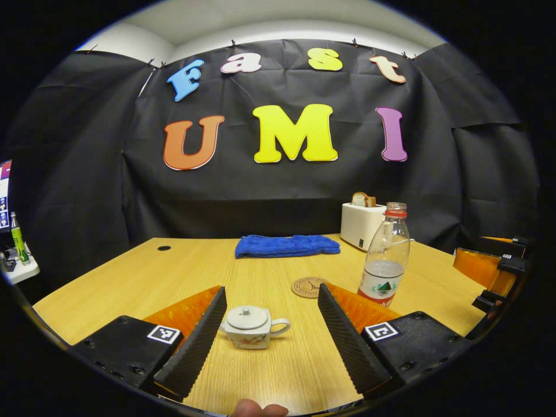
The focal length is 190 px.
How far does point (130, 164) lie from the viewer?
678mm

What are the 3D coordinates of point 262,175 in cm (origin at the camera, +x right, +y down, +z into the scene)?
(-6.0, -14.7, 71.7)

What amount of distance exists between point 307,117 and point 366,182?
1.288ft

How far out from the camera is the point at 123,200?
673 mm

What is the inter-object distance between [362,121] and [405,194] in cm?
41.7

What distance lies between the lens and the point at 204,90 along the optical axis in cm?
71.0

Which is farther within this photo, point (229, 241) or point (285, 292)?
point (229, 241)

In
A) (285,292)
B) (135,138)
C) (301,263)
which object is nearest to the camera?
(285,292)

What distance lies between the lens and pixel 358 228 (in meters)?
0.561

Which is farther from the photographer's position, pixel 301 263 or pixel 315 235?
pixel 315 235

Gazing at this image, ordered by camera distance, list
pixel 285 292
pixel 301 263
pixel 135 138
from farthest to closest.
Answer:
pixel 135 138 > pixel 301 263 > pixel 285 292

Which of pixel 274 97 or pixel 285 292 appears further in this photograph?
pixel 274 97

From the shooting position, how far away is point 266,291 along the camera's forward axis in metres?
0.346

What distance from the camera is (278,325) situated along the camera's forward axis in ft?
0.735

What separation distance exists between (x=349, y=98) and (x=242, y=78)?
0.529 meters

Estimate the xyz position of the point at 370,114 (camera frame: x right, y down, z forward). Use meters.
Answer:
(0.424, -0.487, 0.663)

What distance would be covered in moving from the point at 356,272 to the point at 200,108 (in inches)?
38.67

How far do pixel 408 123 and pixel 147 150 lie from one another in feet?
4.190

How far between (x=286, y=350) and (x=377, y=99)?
1056 millimetres

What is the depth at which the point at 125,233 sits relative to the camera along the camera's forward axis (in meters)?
0.671

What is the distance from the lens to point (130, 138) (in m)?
0.665

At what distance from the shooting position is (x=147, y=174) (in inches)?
27.57

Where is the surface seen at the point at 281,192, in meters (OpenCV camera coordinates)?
(0.015, -0.070, 0.712)
